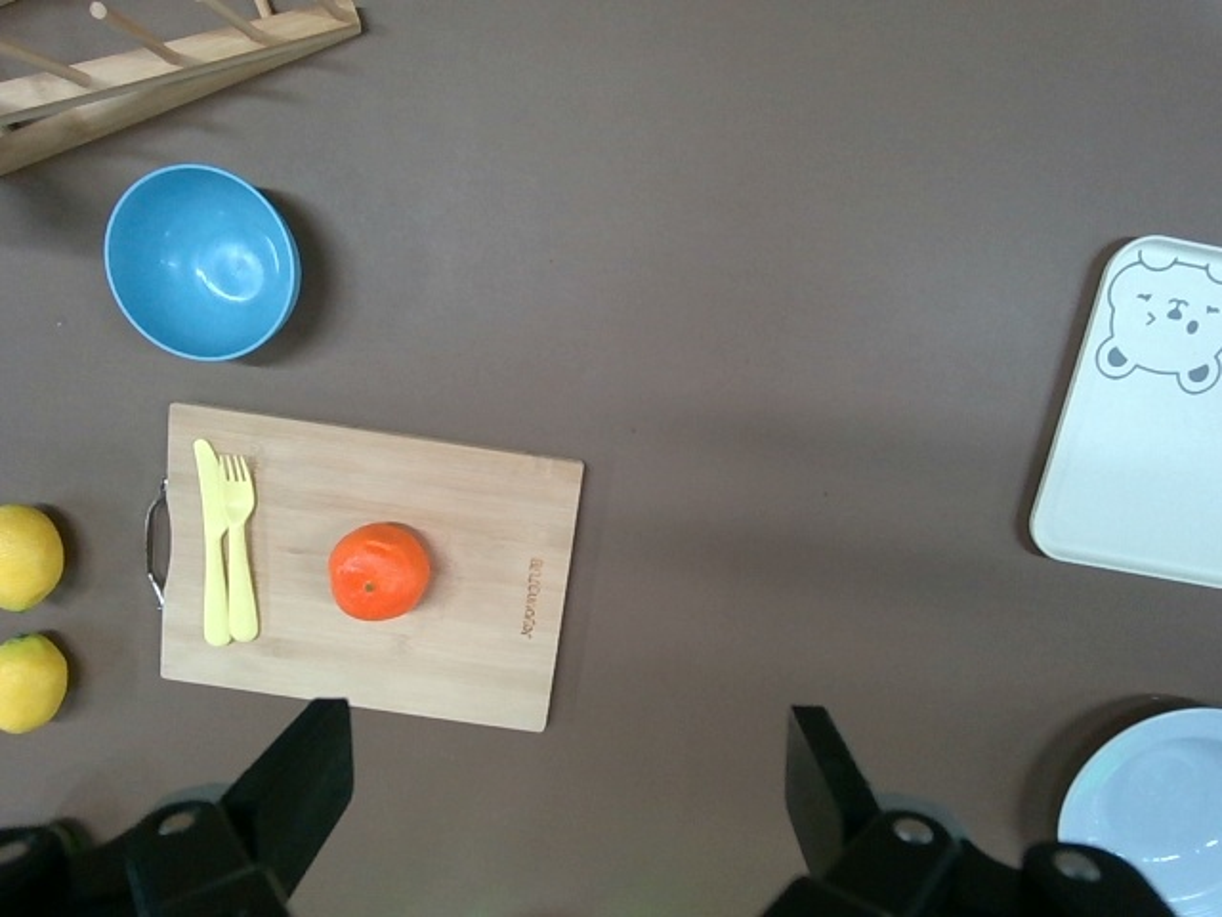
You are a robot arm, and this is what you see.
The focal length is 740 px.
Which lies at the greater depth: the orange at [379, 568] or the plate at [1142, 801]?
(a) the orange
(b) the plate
(b) the plate

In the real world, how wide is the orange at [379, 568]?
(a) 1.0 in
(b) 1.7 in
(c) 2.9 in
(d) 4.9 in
(c) 2.9 in

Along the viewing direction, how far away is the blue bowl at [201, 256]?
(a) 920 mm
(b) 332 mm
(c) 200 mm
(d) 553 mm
(d) 553 mm

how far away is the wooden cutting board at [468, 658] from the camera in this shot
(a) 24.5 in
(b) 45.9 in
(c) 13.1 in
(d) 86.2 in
(a) 24.5 in

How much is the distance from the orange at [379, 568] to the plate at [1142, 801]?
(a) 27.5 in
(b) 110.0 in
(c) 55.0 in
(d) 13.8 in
(a) 27.5 in

